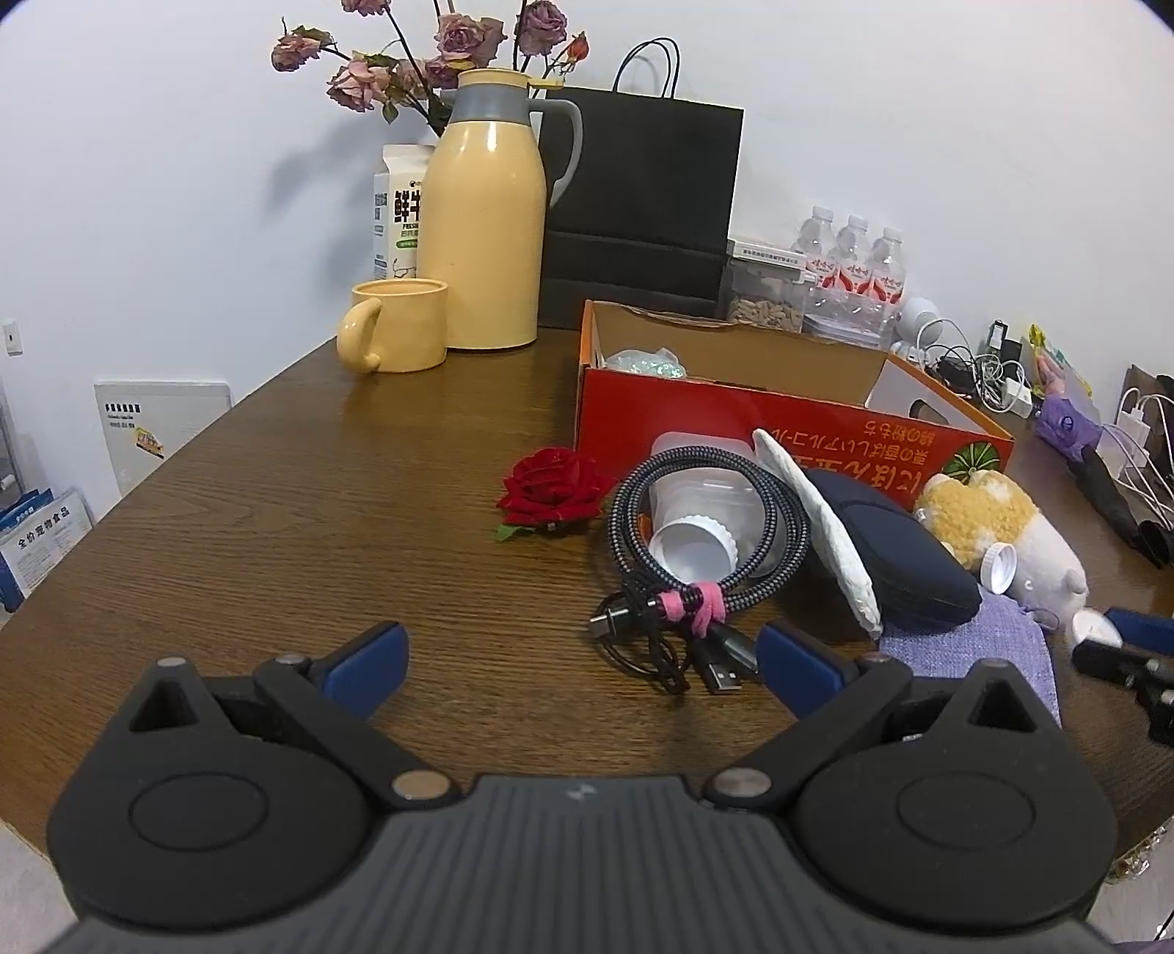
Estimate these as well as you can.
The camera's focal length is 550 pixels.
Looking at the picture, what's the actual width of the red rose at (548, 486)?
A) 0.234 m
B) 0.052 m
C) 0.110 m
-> B)
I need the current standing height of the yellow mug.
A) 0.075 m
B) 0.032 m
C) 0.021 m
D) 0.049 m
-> A)
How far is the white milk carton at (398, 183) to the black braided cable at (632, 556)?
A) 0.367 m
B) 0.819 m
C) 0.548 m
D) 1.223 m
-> C)
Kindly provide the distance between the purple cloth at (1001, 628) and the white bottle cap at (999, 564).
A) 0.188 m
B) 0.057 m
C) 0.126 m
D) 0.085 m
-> B)
